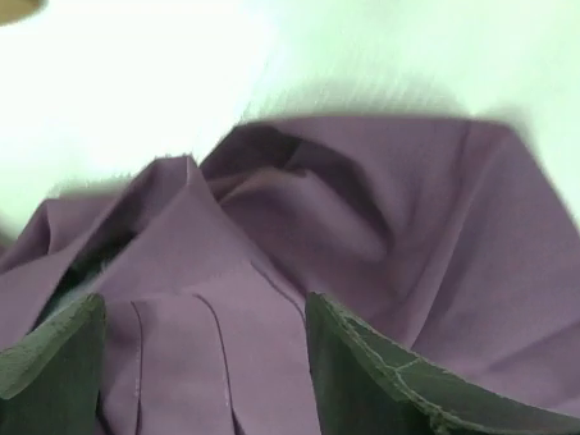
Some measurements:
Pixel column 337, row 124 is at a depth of 257 millimeters.
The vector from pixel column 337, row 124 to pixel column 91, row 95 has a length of 127 millimeters.
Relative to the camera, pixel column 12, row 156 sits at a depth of 299 millimeters.
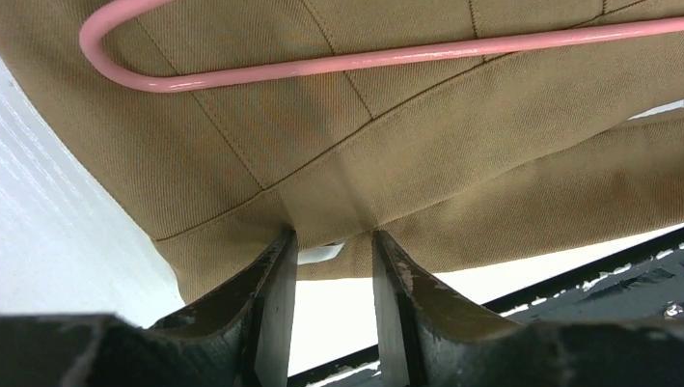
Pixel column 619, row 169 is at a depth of 154 millimeters.
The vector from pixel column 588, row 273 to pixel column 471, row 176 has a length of 98 millimeters.
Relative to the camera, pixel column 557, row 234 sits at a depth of 160 millimeters.
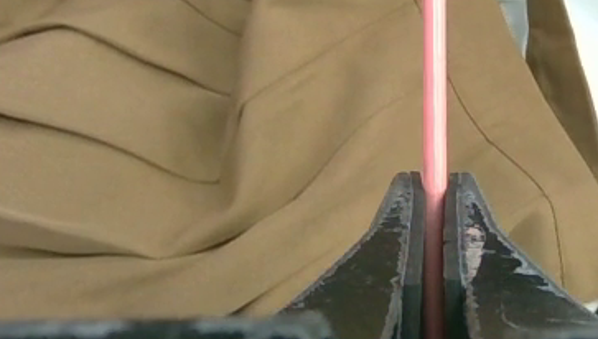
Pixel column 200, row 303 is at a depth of 282 millimeters.
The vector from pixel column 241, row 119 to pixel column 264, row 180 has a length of 27 millimeters.
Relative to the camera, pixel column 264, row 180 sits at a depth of 309 millimeters.
